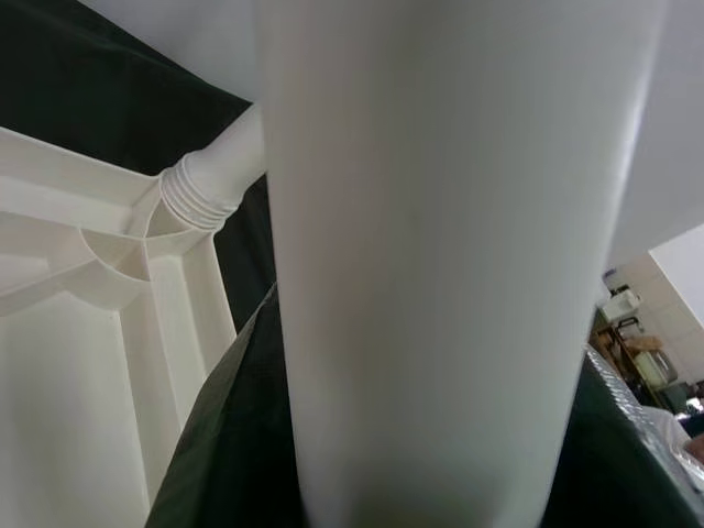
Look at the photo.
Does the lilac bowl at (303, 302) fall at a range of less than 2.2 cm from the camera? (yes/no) I can't answer that: there isn't a lilac bowl in the photo.
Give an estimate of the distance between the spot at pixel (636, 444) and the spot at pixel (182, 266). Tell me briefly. Around 35.6 cm.
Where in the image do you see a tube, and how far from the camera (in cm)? (440, 264), 5.0 cm
